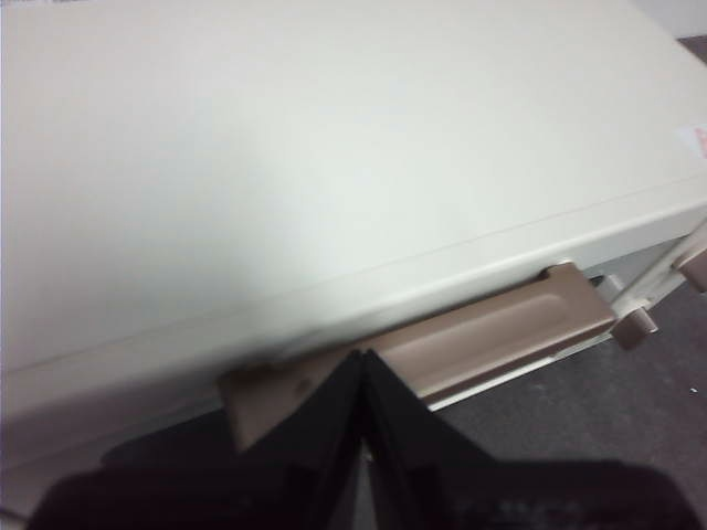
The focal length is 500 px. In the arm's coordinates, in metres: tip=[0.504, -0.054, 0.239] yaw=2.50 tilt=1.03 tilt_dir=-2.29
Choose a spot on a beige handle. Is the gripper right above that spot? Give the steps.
Beige handle: at (465, 347)
Spot straight below the gripper: (359, 410)
Gap right in the picture ≈ 0.036 m
Gap up in the picture ≈ 0.027 m
Picture right, in the arm's axes = (cos(yaw), sin(yaw)) = (cos(2.50), sin(2.50)) = (-0.801, 0.598)
Picture up, in the arm's axes = (-sin(yaw), cos(yaw)) = (-0.598, -0.801)
Move = gap right × picture right + gap up × picture up = 0.036 × (-0.801, 0.598) + 0.027 × (-0.598, -0.801) = (-0.045, 0.000) m
Target = tip + move = (0.504, -0.054) + (-0.045, 0.000) = (0.459, -0.054) m
Length of the move = √((-0.045)² + 0.000²) = 0.045 m
Lined up (within 0.02 m)? 0.045 ≥ 0.02, so no
